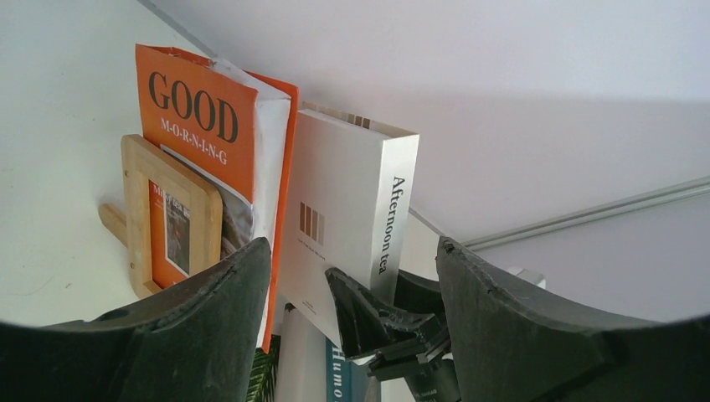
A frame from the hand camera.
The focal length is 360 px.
Question: What is the direct line distance between the surface at x=461, y=378 and the surface at x=177, y=358?
Answer: The distance is about 8.6cm.

Question: Checking: how far is the surface at x=135, y=86 from my camera right now?
Answer: Its depth is about 52.5cm.

Question: Is it the surface at x=461, y=378 or the surface at x=259, y=34 that's closer to the camera?
Answer: Closer: the surface at x=461, y=378

